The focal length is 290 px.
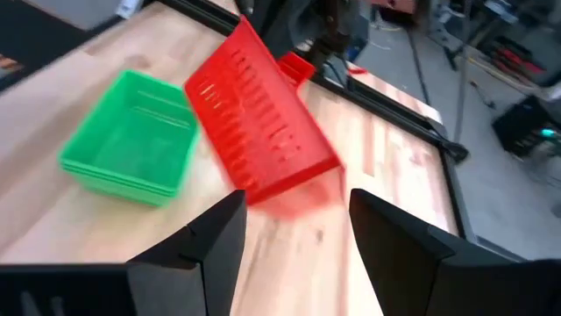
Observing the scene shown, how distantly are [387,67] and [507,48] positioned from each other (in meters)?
2.366

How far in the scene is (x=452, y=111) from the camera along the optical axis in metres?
3.011

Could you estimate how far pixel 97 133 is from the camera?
0.328 meters

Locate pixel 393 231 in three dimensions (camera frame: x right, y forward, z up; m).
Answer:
(0.030, 0.075, -0.020)

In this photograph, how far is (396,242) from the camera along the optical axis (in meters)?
0.073

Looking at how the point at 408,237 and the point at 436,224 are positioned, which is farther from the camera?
the point at 436,224

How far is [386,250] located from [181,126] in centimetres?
38.5

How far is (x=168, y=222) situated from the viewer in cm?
33.5

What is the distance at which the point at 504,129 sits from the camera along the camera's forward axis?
303.5 cm

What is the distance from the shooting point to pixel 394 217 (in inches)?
3.11

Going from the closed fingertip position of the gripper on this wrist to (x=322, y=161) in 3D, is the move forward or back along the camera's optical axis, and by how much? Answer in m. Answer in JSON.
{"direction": "forward", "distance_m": 0.026}

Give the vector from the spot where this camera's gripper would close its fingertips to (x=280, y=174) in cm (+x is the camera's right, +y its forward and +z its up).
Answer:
(-1.0, 3.5, 1.0)

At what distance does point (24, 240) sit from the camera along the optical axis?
27.1 centimetres

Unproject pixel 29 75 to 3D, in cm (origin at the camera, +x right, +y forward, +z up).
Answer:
(-33.2, 37.5, 10.7)

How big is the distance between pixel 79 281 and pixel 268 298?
1.083 ft

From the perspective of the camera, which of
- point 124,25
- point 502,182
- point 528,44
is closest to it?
point 124,25

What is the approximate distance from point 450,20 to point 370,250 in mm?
4821

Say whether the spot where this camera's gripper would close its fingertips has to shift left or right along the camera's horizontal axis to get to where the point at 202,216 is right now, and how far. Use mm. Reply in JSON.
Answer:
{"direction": "left", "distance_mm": 32}

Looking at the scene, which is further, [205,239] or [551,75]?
[551,75]

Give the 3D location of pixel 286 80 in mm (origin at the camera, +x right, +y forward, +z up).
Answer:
(4, 150, 40)

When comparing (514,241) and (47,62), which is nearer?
(47,62)

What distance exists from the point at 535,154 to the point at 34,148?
13.359 ft

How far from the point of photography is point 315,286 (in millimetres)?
360

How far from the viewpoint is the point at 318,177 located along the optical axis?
0.139m

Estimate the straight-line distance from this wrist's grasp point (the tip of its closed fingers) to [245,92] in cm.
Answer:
8.1

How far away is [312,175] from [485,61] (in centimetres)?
519.6

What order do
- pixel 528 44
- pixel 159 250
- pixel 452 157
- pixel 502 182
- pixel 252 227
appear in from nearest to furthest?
pixel 159 250 → pixel 252 227 → pixel 452 157 → pixel 502 182 → pixel 528 44
